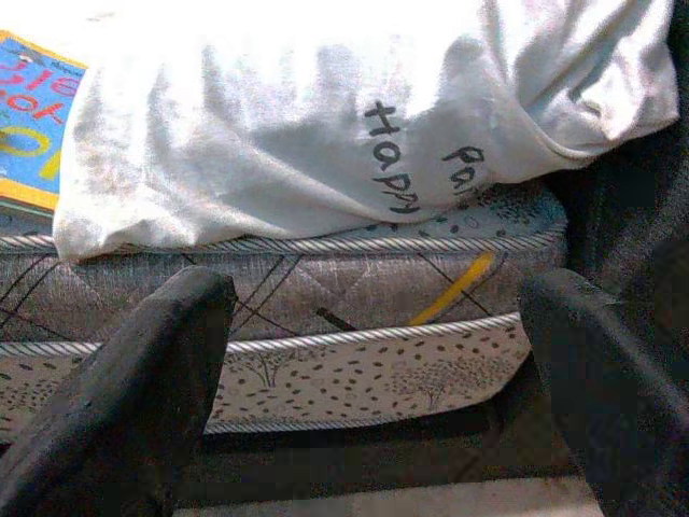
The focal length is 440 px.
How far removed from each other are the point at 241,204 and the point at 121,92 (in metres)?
0.083

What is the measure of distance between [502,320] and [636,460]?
26.0 centimetres

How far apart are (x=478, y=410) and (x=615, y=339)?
393 mm

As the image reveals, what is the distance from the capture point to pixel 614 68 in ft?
0.692

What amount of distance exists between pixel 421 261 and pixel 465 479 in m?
0.396

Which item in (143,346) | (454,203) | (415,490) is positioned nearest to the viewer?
(143,346)

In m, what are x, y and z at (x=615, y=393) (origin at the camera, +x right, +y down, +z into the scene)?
(0.042, 0.021, 0.068)

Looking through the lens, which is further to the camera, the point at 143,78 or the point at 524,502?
the point at 524,502

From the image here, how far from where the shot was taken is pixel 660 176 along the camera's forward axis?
0.796 feet

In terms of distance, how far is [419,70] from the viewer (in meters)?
0.207

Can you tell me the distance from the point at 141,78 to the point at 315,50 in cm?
9.1

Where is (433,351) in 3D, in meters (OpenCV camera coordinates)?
(0.065, 0.072, 0.329)

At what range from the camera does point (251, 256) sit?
10.41 inches

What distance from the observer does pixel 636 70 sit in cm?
20.9

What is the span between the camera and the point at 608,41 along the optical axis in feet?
0.688

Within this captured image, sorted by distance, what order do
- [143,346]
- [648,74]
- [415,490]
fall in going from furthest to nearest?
[415,490] → [648,74] → [143,346]

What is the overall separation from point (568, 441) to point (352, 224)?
202 millimetres

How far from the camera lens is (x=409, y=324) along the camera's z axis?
1.001 ft

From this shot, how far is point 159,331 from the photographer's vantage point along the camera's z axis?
0.220 feet

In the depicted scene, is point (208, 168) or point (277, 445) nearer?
point (208, 168)

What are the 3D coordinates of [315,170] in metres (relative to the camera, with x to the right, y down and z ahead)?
(-0.016, -0.046, 0.240)

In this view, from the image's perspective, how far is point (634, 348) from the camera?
0.216ft

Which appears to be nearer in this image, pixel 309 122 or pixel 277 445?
pixel 309 122
